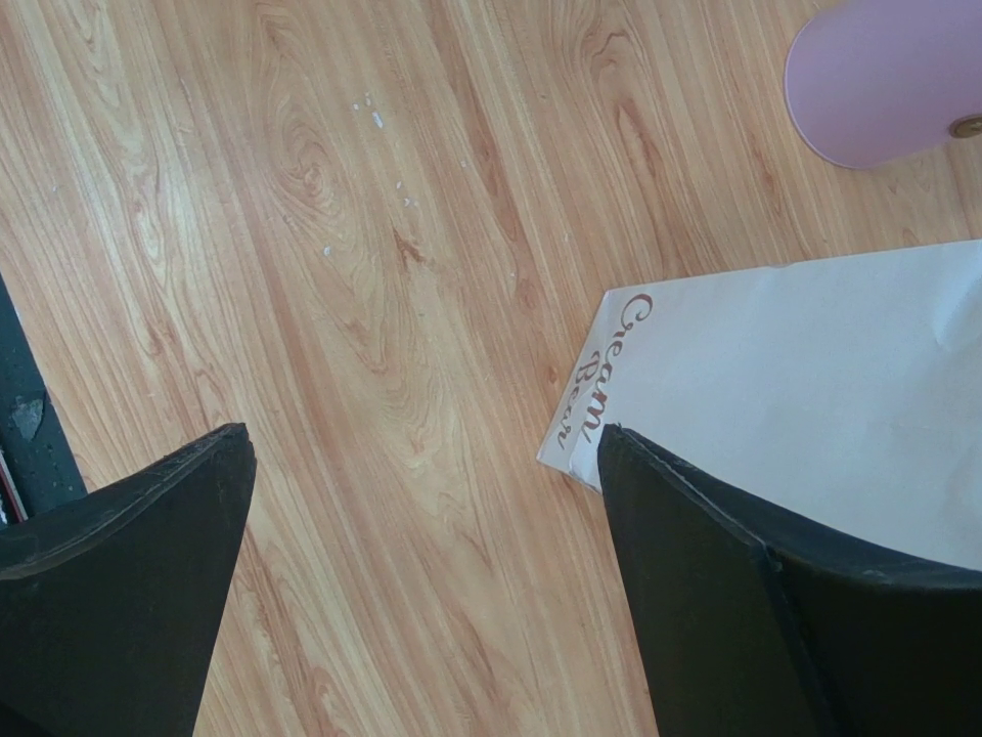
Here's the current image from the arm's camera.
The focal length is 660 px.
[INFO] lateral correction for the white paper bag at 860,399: right by 12.5 cm
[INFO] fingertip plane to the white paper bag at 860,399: 3.1 cm
